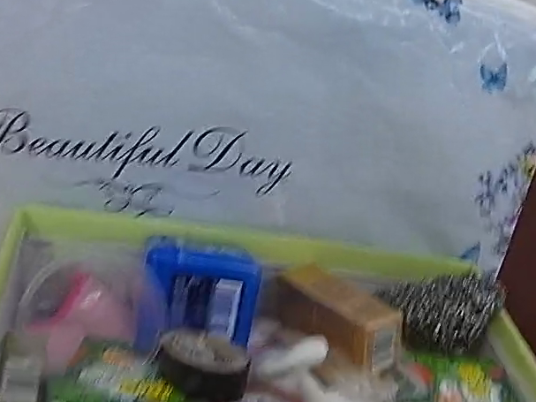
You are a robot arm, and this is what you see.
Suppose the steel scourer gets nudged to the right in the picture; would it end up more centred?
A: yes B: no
B
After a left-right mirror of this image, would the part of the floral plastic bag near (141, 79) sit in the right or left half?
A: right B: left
A
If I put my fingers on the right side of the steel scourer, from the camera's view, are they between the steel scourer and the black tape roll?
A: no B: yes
A
